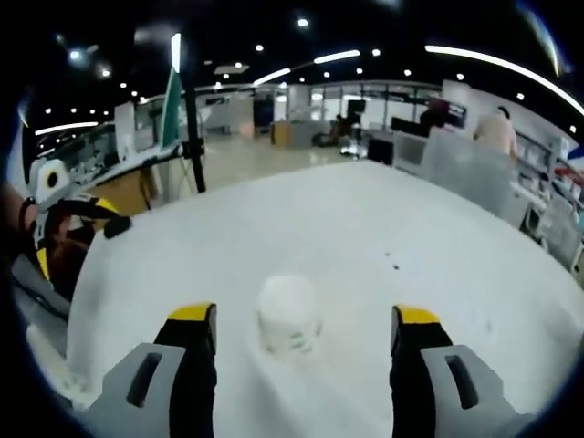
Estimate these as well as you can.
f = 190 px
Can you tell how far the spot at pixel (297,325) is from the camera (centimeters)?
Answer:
Looks like 12.4 cm.
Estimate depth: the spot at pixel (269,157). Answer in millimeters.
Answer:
Depth: 4152 mm.
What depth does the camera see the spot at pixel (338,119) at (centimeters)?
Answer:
448.8 cm.
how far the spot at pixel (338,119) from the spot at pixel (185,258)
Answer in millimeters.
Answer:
~5138 mm
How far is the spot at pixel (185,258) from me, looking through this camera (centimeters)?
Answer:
28.6 cm or so.
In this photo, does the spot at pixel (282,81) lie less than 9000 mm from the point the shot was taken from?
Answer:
Yes.
